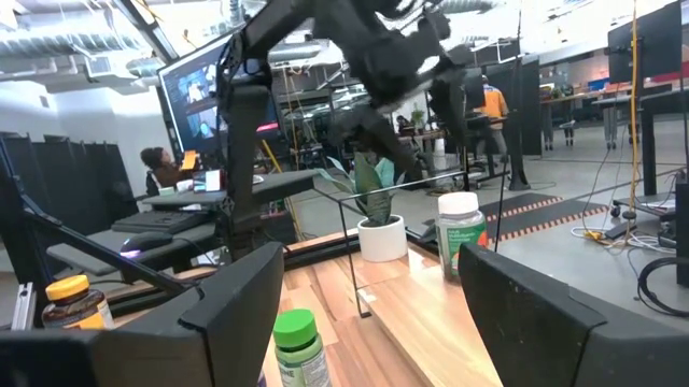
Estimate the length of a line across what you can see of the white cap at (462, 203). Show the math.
Physical size ≈ 4.9 cm
Opposite edges: (438, 203), (478, 203)
Apparent size = 478 − 438 = 40 px
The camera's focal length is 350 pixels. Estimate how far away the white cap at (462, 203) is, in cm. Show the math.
Depth = focal length × physical size ÷ apparent size = 350 × 4.9 ÷ 40 = 42.9 cm
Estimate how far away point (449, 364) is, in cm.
32.2
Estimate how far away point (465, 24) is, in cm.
445.3
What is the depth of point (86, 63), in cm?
401.4
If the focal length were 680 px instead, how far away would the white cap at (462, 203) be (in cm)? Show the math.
Depth = focal length × physical size ÷ apparent size = 680 × 4.9 ÷ 40 = 83.3 cm
